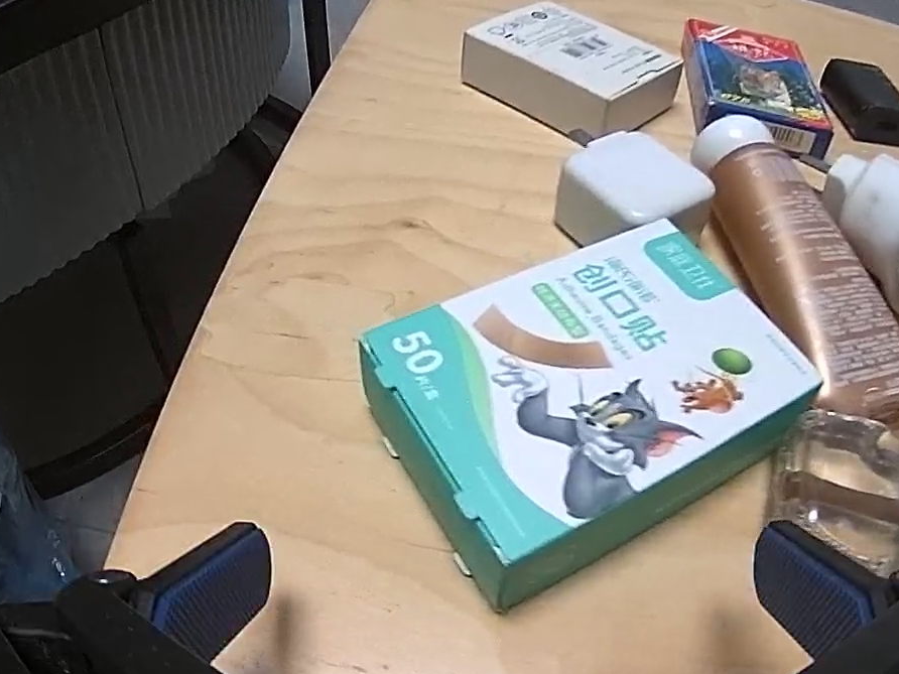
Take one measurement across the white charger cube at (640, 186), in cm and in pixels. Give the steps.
Physical span ≈ 5.1 cm
Edge pixels: (556, 191), (712, 183)
Span in the image = √((712 - 556)² + (191 - 183)²) = 156 px
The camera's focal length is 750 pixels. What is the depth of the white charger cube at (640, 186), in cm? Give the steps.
Depth = focal length · physical span / span in the image = 750 · 5.1 / 156 = 24.5 cm
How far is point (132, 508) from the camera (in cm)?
17.6
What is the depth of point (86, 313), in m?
0.566
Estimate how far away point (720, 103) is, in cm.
28.8
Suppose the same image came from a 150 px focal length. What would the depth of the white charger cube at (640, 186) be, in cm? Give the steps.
Depth = focal length · physical span / span in the image = 150 · 5.1 / 156 = 4.9 cm
